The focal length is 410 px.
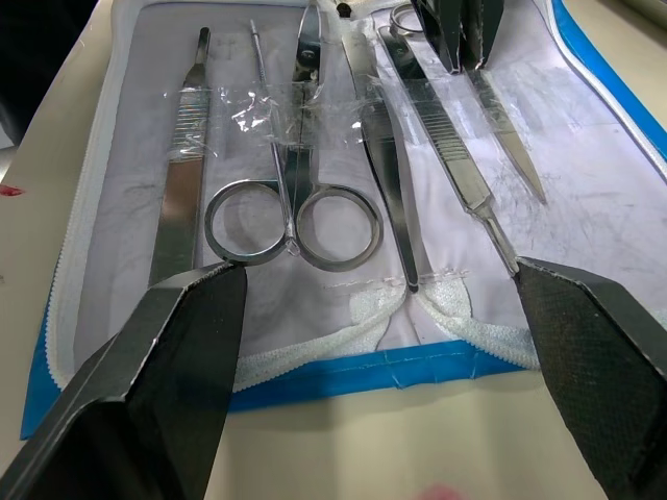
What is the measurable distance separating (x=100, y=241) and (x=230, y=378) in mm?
62

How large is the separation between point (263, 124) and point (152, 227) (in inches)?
2.00

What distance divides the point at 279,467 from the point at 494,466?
46mm

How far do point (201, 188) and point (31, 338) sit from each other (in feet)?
0.199

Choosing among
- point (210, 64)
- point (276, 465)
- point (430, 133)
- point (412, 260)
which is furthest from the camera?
point (210, 64)

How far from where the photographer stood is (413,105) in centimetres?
14.4

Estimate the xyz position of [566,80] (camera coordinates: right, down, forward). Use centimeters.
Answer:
(8.8, -6.3, 15.2)

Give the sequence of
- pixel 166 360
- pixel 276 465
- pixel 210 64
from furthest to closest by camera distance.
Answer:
pixel 210 64 → pixel 276 465 → pixel 166 360

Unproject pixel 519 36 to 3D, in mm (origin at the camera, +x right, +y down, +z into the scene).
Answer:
(78, -88, 168)

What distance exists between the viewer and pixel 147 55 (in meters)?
0.157

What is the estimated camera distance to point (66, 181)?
136 mm

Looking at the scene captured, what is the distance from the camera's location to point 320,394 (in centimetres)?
9.2

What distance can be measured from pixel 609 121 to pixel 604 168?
24mm

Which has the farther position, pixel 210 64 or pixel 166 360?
pixel 210 64

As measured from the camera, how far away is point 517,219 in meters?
0.115

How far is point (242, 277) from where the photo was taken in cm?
10.0

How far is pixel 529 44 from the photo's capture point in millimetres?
165

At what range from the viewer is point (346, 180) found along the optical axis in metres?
0.125

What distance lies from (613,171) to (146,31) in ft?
0.592

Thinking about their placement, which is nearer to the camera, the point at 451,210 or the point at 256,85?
the point at 451,210

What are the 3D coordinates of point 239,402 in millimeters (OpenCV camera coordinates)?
(-21, 35, 91)

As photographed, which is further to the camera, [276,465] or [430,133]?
[430,133]

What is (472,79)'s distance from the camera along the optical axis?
15.1cm
